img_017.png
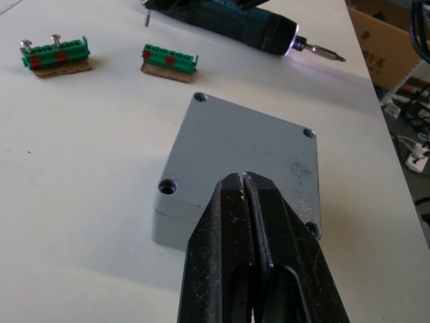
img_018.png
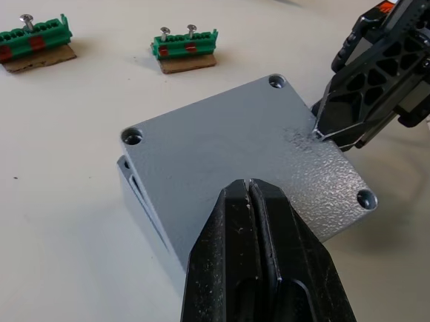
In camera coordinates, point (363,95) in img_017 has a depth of thirty-one centimetres.
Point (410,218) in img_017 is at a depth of twenty-two centimetres.
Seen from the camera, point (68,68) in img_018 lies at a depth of nineteen centimetres.
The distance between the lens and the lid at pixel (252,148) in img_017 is fourteen centimetres.
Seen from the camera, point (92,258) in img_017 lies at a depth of fourteen centimetres.
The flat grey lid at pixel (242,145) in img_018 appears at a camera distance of twelve centimetres.
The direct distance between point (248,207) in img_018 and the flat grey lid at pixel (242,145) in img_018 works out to five centimetres.
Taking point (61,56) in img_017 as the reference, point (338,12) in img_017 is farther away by twenty-four centimetres.
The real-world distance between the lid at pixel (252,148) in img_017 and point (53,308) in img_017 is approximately twelve centimetres.
